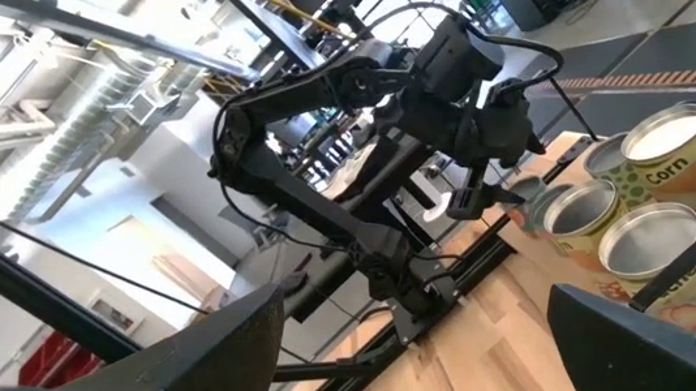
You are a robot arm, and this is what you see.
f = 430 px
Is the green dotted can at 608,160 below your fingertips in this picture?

no

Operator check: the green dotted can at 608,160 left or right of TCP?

right

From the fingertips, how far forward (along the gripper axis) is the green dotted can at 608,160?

approximately 0.364 metres

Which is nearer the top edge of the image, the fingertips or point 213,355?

the fingertips

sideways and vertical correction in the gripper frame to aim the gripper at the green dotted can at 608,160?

right by 0.238 metres, down by 0.039 metres

